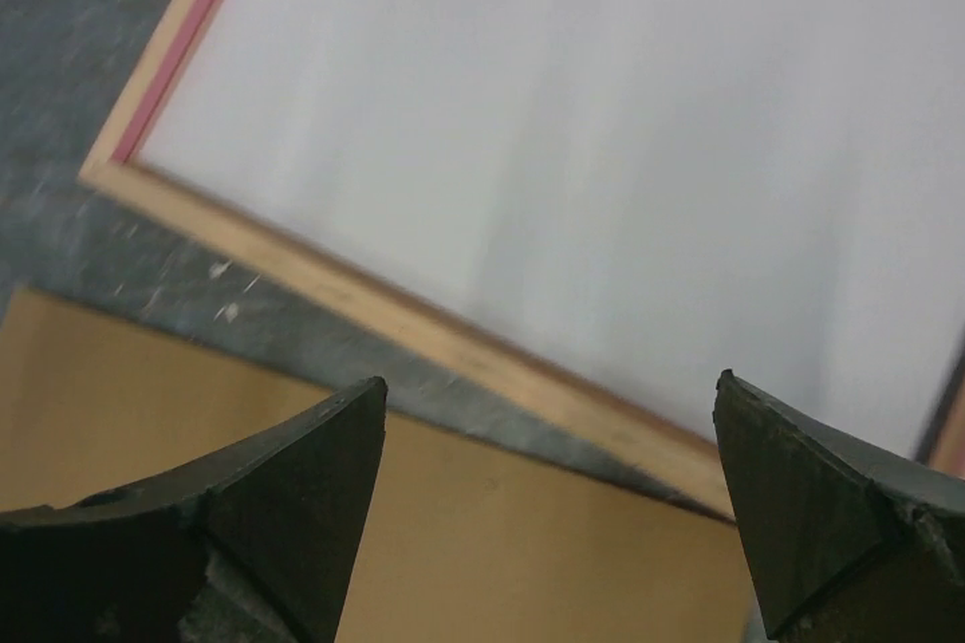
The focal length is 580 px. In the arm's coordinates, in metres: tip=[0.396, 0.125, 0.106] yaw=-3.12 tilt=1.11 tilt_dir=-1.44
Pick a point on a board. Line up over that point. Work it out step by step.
Board: at (622, 197)
Where the gripper would land: (596, 409)
Error right in the image ~ 0.012 m
Error up in the image ~ 0.092 m
Image right, in the arm's axes = (cos(yaw), sin(yaw)) = (cos(-3.12), sin(-3.12)) = (-1.000, -0.022)
Image up, in the arm's axes = (-sin(yaw), cos(yaw)) = (0.022, -1.000)
Move = error right * image right + error up * image up = 0.012 * (-1.000, -0.022) + 0.092 * (0.022, -1.000) = (-0.010, -0.092) m
New position = tip + move = (0.396, 0.125) + (-0.010, -0.092) = (0.386, 0.033) m
Distance to move = sqrt((-0.010)**2 + (-0.092)**2) = 0.093 m
Lined up before moving (within 0.02 m)? 0.093 >= 0.02, so no
